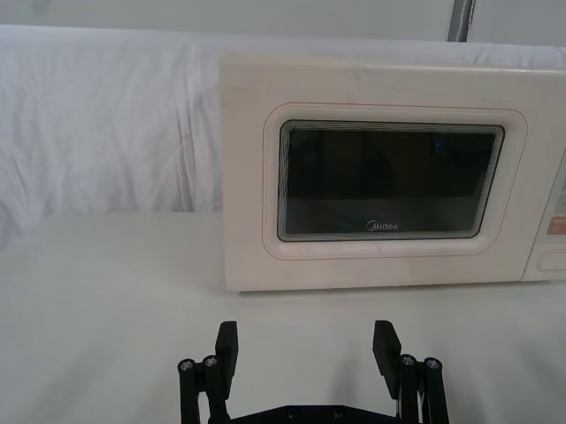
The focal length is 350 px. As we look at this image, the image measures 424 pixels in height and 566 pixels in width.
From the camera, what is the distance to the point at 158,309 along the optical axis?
38.6 centimetres

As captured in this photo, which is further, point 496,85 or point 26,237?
point 26,237

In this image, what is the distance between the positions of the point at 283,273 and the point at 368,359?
0.123 m

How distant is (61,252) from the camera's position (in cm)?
49.4

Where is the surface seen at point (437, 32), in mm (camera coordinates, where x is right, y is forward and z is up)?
(369, 844, 440)

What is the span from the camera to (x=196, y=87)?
63.6cm

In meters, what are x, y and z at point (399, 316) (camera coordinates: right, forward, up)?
(0.122, 0.375, -0.112)

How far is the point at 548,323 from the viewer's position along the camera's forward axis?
369 millimetres

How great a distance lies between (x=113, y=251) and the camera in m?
0.501

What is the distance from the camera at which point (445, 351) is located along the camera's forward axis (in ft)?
1.089

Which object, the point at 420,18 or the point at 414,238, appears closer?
the point at 414,238

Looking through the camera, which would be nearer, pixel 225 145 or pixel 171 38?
pixel 225 145

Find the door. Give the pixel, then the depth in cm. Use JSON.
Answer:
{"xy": [389, 266], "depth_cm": 39.6}

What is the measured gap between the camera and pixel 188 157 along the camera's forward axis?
681mm

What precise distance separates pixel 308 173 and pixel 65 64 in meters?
0.528

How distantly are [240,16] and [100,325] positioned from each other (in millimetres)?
697

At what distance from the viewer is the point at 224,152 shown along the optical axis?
0.325 meters

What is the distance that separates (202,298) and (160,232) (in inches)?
7.74
